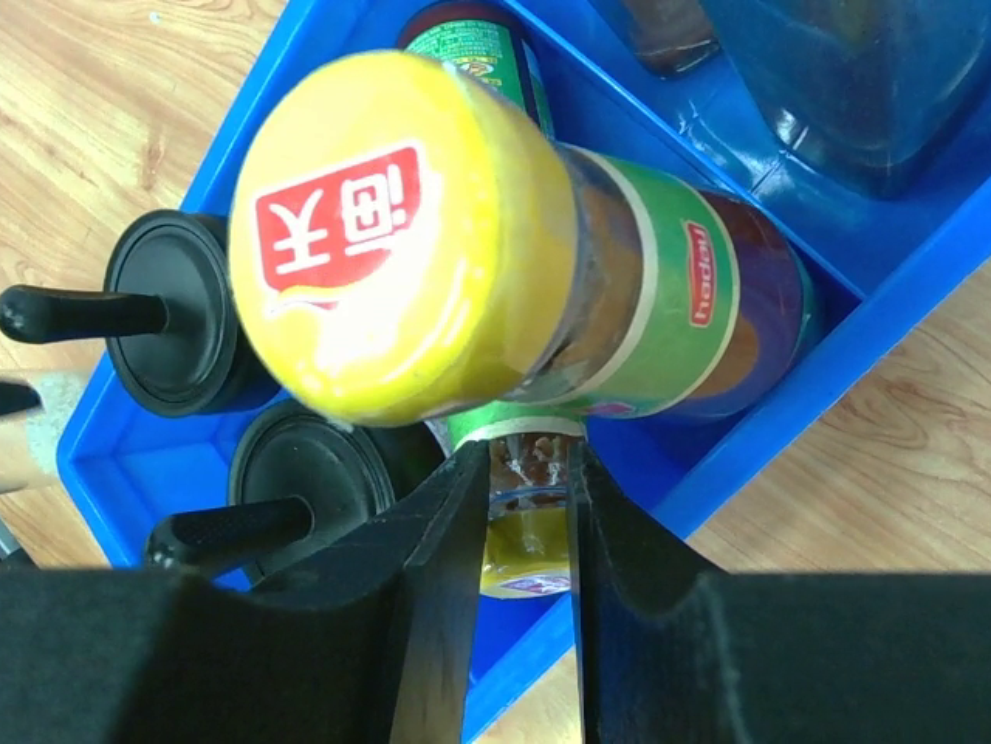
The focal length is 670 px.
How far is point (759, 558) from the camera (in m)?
0.234
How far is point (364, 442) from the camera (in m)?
0.172
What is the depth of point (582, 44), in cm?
25.0
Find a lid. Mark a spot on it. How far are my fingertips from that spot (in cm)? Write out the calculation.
Where the fingertips would meet: at (526, 456), depth ≈ 14.9 cm
Lid: at (406, 213), depth ≈ 7.6 cm
Forward = object depth − fingertip depth = 7.6 − 14.9 = -7.3 cm
Right of the fingertips ≈ -1.1 cm
Down from the fingertips ≈ -3.7 cm
Distance = √(forward² + right² + down²) = √((-7.3)² + (-1.1)² + (-3.7)²) = 8.3 cm
